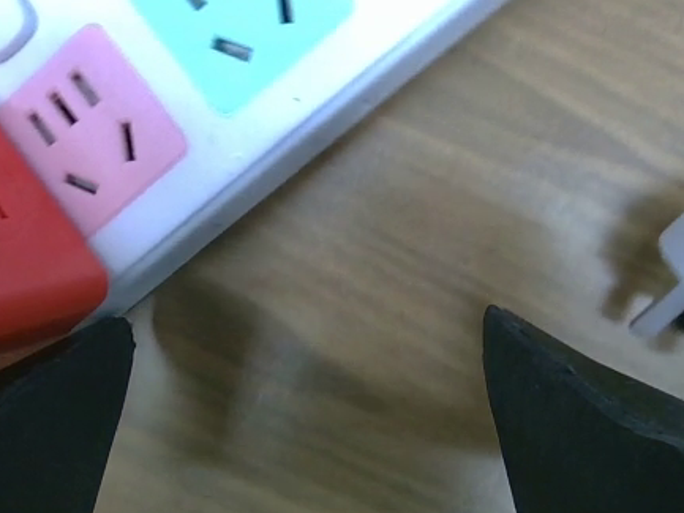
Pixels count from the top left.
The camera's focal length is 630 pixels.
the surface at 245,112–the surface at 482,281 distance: 0.072 m
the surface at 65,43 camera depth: 0.118 m
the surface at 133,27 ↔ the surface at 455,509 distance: 0.134 m
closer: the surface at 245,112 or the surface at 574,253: the surface at 245,112
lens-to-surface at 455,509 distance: 0.159 m
